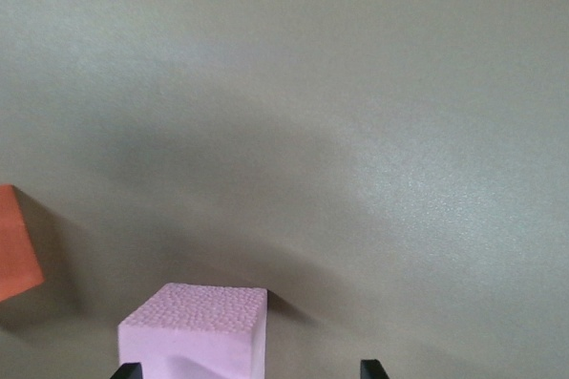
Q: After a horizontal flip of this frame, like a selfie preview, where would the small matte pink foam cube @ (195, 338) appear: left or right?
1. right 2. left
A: 1
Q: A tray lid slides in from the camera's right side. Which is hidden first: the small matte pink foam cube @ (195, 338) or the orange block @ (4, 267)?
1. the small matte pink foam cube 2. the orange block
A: 1
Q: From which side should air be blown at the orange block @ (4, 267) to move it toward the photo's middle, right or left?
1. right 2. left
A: 2
